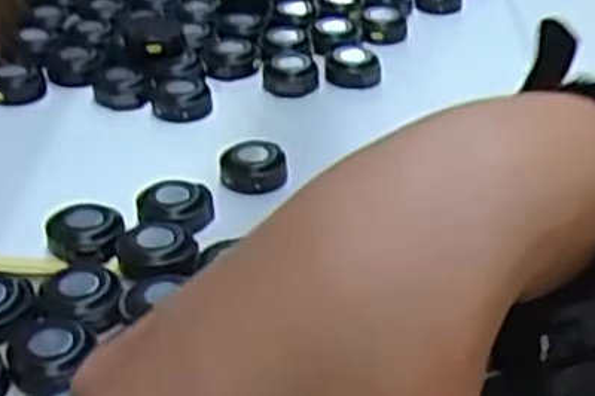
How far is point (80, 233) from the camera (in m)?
0.341
